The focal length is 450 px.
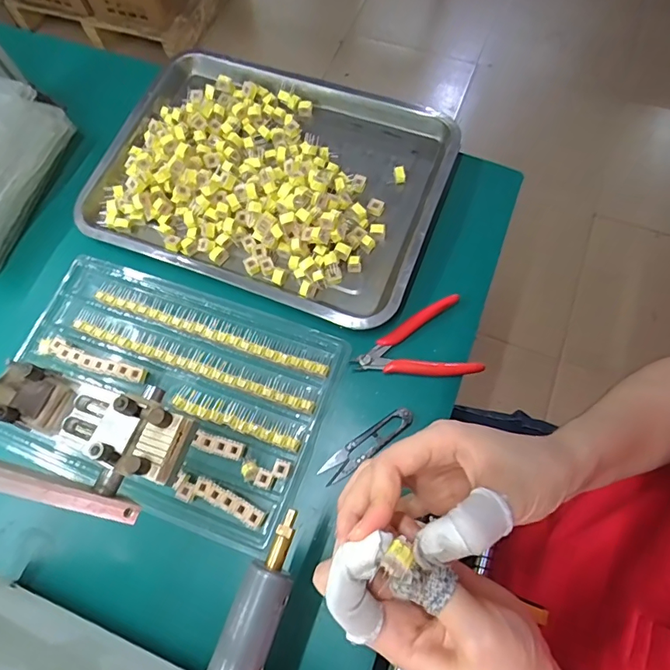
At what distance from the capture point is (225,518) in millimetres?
406

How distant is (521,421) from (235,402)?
0.36 m

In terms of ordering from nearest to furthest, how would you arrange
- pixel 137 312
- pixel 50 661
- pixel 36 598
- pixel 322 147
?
pixel 50 661 → pixel 36 598 → pixel 137 312 → pixel 322 147

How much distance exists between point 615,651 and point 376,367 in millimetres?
267

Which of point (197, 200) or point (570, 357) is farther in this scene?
point (570, 357)

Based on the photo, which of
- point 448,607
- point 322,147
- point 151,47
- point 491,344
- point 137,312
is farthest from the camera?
point 151,47

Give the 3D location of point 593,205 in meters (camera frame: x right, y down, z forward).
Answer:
(0.745, -0.373, 1.308)

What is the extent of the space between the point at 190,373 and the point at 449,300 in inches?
10.68

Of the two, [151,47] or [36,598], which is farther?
[151,47]

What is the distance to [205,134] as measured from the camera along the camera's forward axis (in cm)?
51.7

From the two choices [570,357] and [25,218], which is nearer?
[25,218]

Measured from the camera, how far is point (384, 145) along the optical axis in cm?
52.8

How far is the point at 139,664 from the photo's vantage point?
32.7cm

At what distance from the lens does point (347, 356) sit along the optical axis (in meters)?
0.45

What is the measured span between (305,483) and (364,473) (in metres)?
0.18

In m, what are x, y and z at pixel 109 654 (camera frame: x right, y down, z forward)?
(-0.160, 0.227, 0.322)

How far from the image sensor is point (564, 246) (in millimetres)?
1398

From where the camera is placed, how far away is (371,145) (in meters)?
0.53

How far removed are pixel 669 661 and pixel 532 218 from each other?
1255 mm

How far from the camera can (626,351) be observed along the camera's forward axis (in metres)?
1.59

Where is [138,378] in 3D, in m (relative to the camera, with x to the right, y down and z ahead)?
(-0.194, 0.043, 0.448)

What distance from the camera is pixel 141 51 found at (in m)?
1.50

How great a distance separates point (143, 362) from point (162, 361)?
1.02 inches
